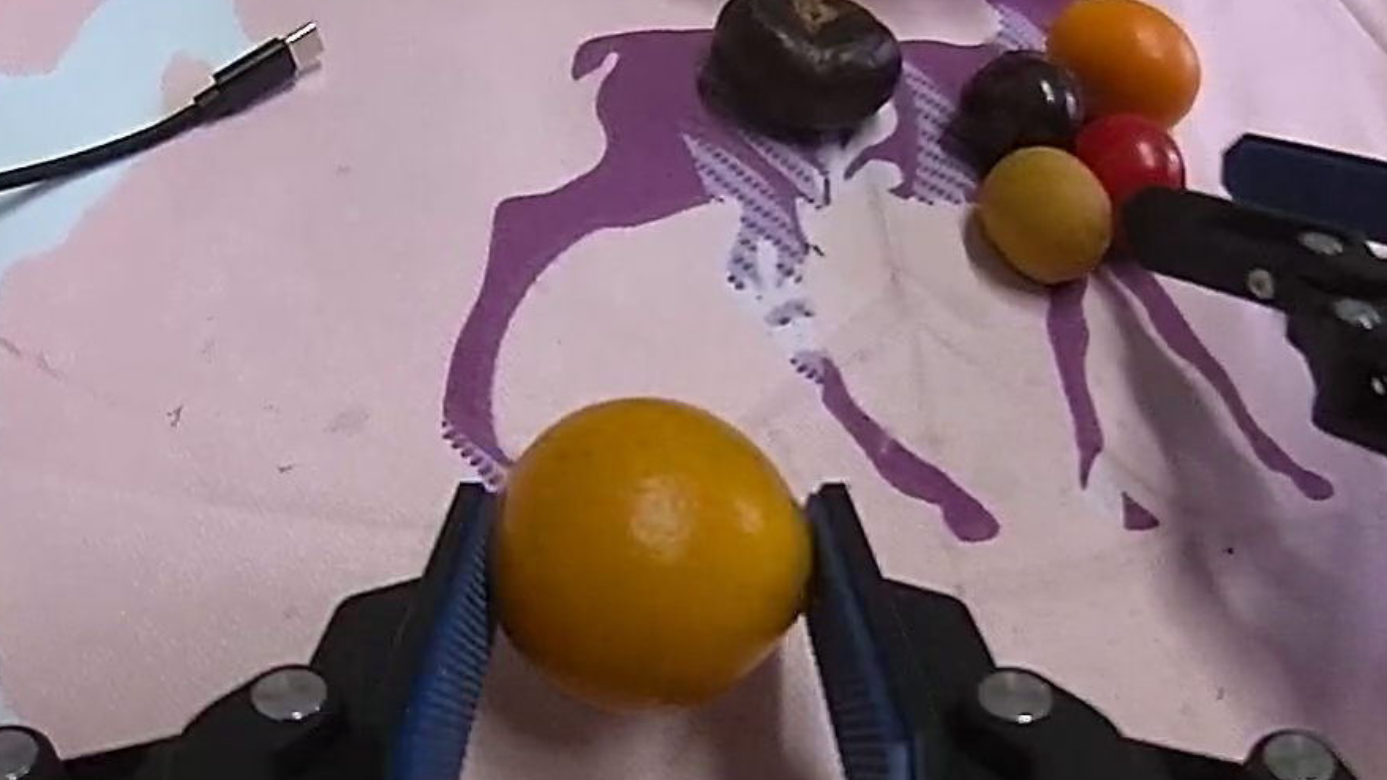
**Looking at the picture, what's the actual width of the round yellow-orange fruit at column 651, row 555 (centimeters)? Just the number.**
3.7

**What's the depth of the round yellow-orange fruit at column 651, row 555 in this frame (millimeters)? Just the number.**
102

